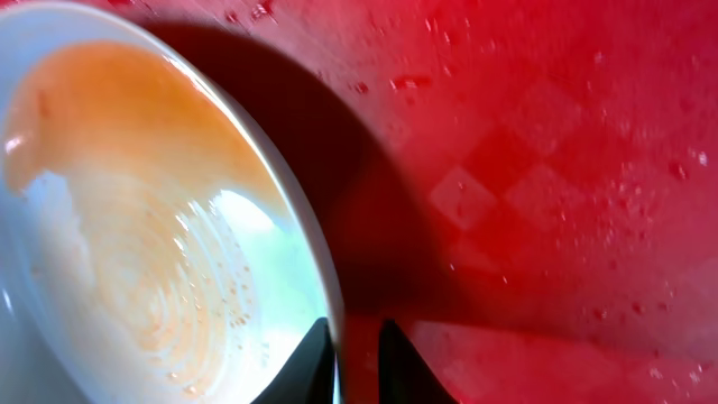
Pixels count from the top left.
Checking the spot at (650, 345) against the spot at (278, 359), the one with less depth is the spot at (650, 345).
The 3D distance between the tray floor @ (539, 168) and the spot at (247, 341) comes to 10.5 cm.
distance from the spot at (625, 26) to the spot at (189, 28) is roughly 10.9 cm
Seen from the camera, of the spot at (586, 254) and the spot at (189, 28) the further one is the spot at (189, 28).
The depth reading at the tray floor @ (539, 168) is 8.2 cm.
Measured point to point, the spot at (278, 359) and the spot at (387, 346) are 5.6 cm apart.
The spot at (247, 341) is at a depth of 12.4 cm.
